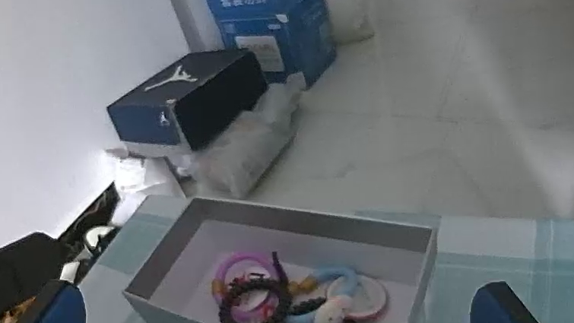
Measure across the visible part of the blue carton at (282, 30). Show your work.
Real size ≈ 41.7 cm
Opposite edges: (211, 11), (333, 44)
Apparent size = √((333 − 211)² + (44 − 11)²) = 126 px
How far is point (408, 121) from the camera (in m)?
1.206
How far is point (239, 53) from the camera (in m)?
1.236
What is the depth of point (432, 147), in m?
1.092
